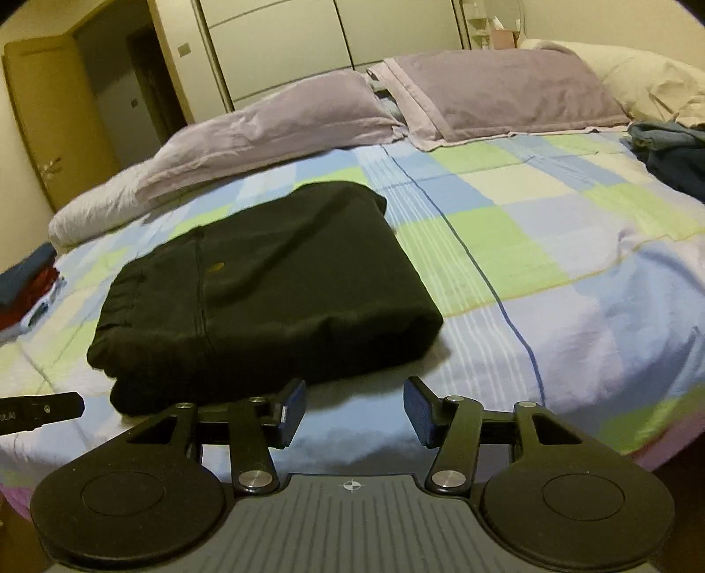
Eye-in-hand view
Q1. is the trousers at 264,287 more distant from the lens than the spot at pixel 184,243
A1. nope

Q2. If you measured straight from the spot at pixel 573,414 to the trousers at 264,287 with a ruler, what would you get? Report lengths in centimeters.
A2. Around 23.2 cm.

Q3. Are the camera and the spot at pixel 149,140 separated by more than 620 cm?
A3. nope

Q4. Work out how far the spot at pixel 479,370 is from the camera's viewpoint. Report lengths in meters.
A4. It's about 0.198 m away.

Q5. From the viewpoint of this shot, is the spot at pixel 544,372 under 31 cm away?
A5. yep

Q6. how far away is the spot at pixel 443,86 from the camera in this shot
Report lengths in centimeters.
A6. Around 67.6 cm.

